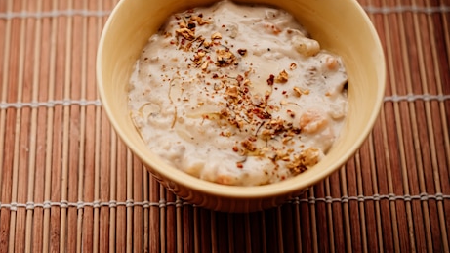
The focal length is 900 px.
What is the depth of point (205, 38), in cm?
44.4
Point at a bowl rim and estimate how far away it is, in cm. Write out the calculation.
Pixel: (226, 189)
Opposite edges: (107, 21), (353, 155)
Size in pixels = √((353 - 107)² + (155 - 21)²) = 280 px
True size ≈ 12.1 cm
Distance from the camera = focal length · true size / size in pixels = 900 · 12.1 / 280 = 38.9 cm
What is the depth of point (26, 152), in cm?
47.4
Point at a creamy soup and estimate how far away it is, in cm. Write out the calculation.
Pixel: (238, 94)
Opposite edges: (131, 78), (346, 109)
Size in pixels = √((346 - 131)² + (109 - 78)²) = 217 px
True size ≈ 10.3 cm
Distance from the camera = focal length · true size / size in pixels = 900 · 10.3 / 217 = 42.7 cm
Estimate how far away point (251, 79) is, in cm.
43.1
